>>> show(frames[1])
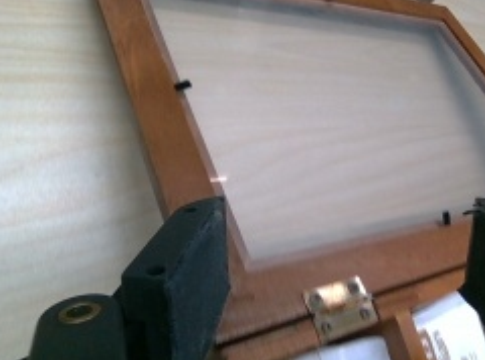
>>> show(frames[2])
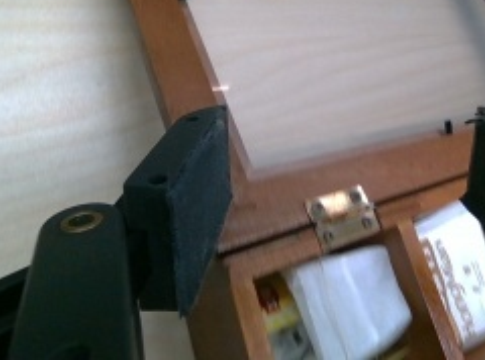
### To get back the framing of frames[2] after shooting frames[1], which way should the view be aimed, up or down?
down

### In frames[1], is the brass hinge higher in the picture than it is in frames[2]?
no

